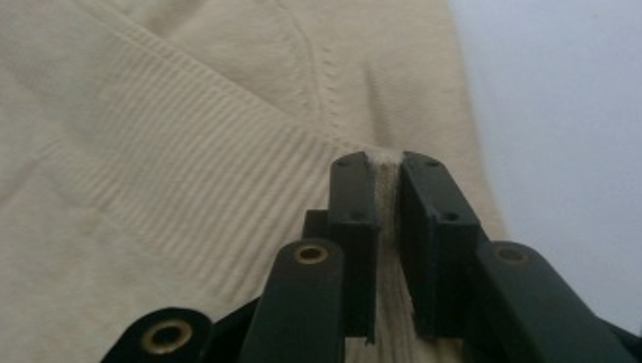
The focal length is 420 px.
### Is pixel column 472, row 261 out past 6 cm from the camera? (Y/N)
Y

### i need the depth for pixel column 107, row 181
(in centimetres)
I'd say 16.7 cm.

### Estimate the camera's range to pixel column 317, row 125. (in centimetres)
Somewhere near 16.6 cm.

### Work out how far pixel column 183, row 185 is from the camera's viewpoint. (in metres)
It's about 0.148 m away.

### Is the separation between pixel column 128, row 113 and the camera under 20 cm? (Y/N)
Y

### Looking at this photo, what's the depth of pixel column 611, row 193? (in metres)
I'd say 0.160 m.

